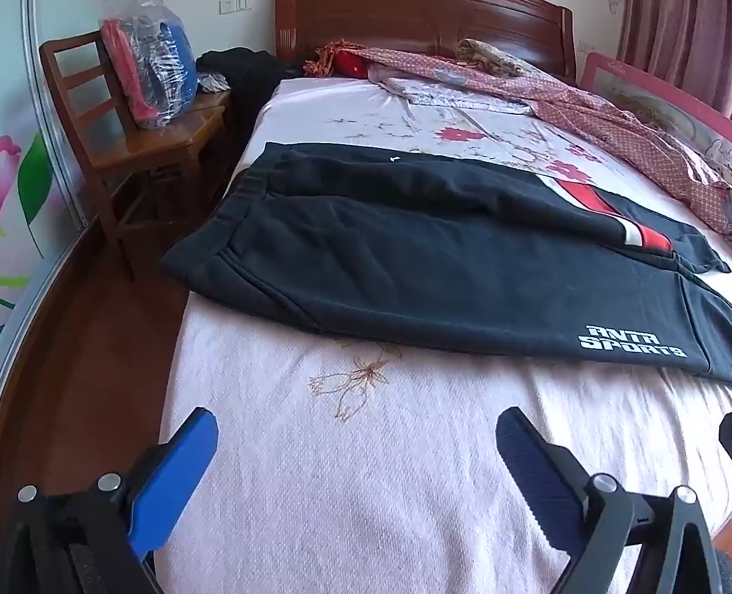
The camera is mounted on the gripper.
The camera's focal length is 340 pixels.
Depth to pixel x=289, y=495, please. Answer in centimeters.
about 16.3 cm

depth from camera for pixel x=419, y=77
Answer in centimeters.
about 105.0 cm

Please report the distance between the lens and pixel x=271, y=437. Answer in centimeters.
about 18.7 cm

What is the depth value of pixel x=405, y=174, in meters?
about 0.352 m

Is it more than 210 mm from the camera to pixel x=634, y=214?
yes

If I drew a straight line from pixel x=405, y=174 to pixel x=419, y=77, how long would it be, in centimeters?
about 97.3 cm

